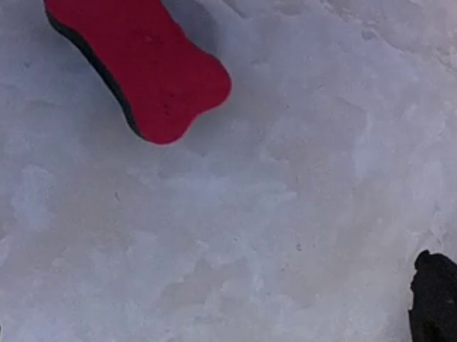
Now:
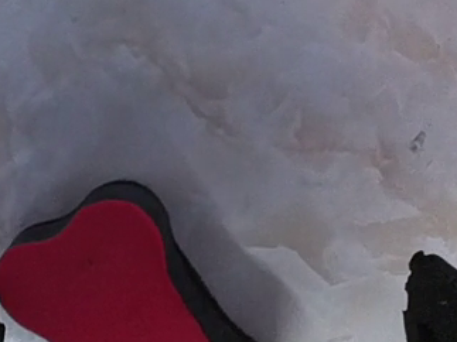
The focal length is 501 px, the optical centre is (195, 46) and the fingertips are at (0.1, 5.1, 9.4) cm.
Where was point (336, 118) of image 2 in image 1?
out of view
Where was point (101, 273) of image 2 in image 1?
out of view
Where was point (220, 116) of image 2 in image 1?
out of view
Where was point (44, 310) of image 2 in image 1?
[74, 10]
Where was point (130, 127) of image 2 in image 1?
out of view
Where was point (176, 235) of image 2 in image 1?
out of view
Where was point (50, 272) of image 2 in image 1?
out of view
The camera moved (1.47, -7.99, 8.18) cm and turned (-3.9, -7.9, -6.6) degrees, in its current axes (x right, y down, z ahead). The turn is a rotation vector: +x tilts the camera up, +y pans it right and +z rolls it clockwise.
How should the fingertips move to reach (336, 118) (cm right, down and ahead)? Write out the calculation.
In image 1: out of view, so can't triangulate
Depth by eye: about 11.3 cm
Right of the camera = (x - centre x) * depth / focal length = (336 - 195) * 11.3 / 501 = 3.2 cm
Down from the camera = (y - centre y) * depth / focal length = (118 - 46) * 11.3 / 501 = 1.6 cm
From the fingertips = (right, down, depth) - fingertips = (3.2, 1.6, 11.3) - (0.1, 5.1, 9.4) = (3.1, -3.5, 1.9) cm
Between the fingers? no
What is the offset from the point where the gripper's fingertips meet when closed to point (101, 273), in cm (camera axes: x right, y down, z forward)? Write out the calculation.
In image 1: out of view, so can't triangulate
Depth by eye: about 8.8 cm
Right of the camera: about -1.8 cm
Down from the camera: about 4.4 cm
From the fingertips = (right, down, depth) - fingertips = (-1.8, 4.4, 8.8) - (0.1, 5.1, 9.4) = (-1.9, -0.7, -0.6) cm
Between the fingers? yes
